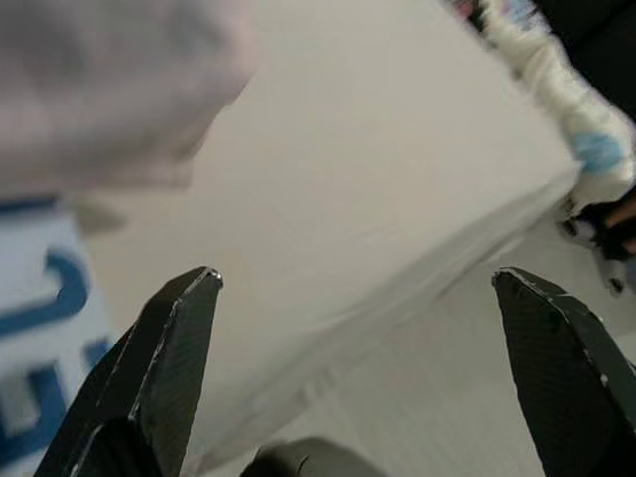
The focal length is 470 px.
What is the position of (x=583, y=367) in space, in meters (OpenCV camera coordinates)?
(0.043, 0.021, 0.076)

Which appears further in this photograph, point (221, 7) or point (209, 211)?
point (209, 211)

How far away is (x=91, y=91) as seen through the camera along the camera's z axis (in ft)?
0.387

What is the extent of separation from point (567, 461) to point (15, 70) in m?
0.136

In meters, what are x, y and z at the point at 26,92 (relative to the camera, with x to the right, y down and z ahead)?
(-0.068, -0.034, 0.109)

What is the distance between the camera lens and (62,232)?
153 mm

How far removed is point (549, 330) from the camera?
8.7 cm

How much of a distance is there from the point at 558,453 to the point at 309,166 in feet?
0.687

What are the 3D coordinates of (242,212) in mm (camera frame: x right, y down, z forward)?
(-34, -12, 213)

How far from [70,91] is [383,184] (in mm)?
229

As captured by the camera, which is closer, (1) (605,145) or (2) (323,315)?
(2) (323,315)

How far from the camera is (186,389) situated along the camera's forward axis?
86 millimetres

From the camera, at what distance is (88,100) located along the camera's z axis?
119mm

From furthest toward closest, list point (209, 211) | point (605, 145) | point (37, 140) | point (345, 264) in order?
point (605, 145) > point (345, 264) > point (209, 211) > point (37, 140)

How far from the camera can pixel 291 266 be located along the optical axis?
0.220m

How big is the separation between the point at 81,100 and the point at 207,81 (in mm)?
37

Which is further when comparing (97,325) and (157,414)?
(97,325)

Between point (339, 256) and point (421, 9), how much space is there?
0.683 meters

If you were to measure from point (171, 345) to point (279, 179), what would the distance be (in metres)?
0.171

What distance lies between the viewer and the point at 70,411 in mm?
67

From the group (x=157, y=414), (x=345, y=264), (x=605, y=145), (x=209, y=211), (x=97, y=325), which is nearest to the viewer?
(x=157, y=414)

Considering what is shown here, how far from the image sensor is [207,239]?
7.56 inches

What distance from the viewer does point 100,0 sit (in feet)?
0.353
